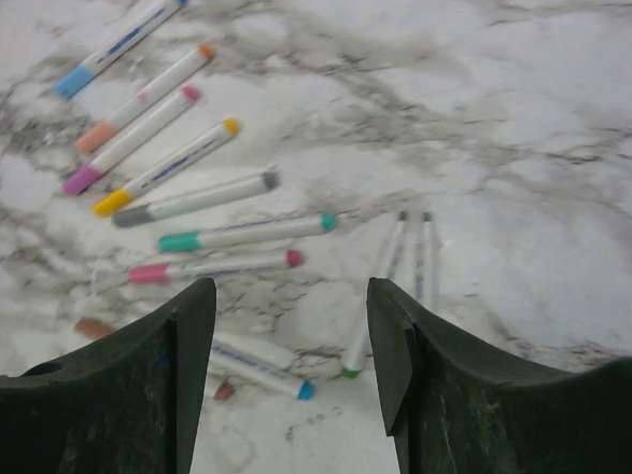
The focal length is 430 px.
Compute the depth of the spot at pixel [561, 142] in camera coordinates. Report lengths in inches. Approx. 10.4 in.
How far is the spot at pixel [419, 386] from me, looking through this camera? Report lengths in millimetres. Approx. 87 mm.
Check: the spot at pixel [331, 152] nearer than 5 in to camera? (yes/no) No.
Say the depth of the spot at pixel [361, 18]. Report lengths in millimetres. Approx. 289 mm.
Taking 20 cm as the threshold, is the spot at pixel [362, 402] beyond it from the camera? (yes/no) Yes.
